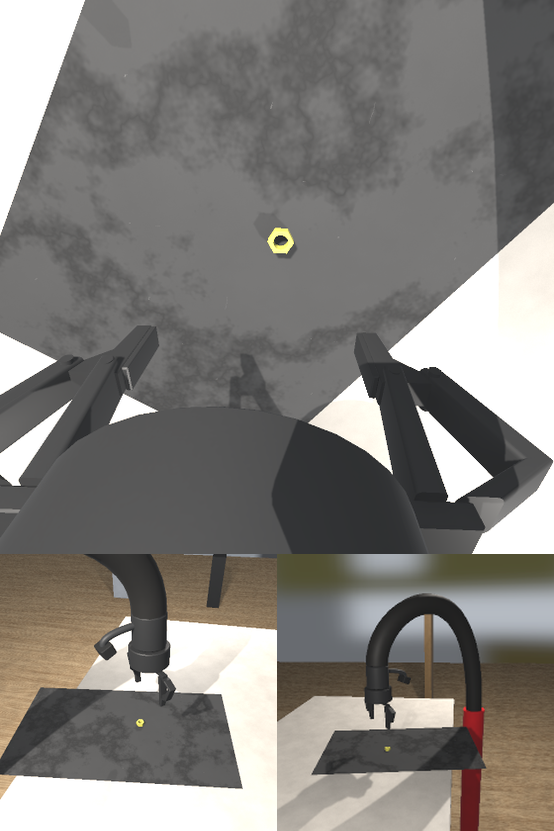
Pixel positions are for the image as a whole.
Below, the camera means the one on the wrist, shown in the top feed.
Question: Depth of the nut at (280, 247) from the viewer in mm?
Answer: 223 mm

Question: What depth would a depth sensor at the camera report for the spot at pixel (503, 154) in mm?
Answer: 198 mm

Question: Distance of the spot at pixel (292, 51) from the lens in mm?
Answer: 178 mm

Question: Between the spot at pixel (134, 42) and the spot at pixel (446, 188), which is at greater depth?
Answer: The spot at pixel (446, 188)

